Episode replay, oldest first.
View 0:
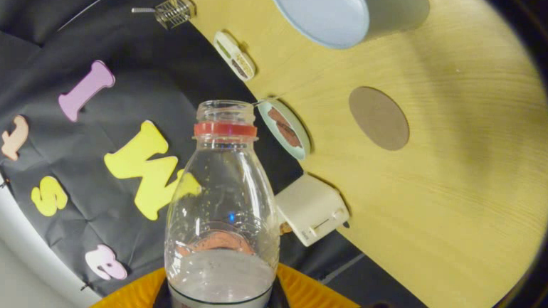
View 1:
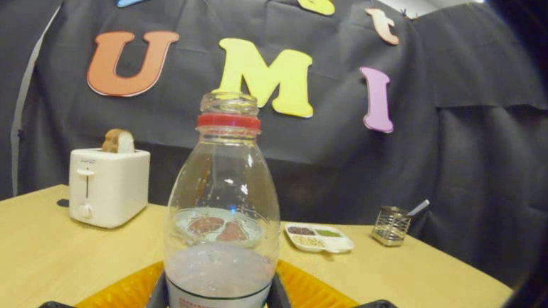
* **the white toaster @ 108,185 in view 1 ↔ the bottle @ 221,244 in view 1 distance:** 356 millimeters
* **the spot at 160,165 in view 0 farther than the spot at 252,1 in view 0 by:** 490 millimeters
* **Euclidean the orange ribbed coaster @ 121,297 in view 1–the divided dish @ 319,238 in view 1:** 471 millimeters
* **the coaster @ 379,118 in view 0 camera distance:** 284 millimeters
